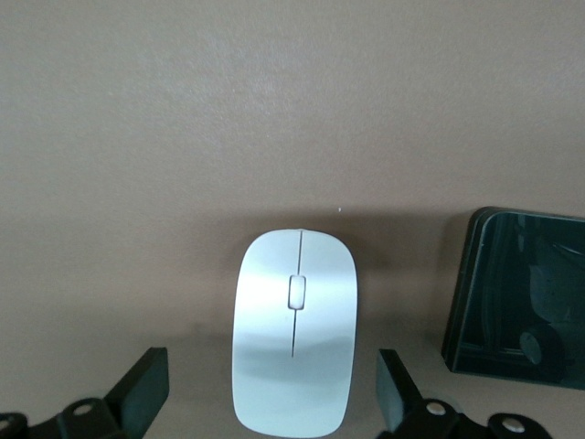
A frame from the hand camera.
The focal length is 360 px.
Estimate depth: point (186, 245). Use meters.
0.183 meters.
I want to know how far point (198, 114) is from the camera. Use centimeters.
17.1 centimeters.
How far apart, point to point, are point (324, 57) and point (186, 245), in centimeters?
11.4 centimeters.
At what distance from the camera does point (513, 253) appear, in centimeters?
16.5 centimeters.
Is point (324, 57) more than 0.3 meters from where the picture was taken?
No.
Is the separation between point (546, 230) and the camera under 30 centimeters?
Yes.
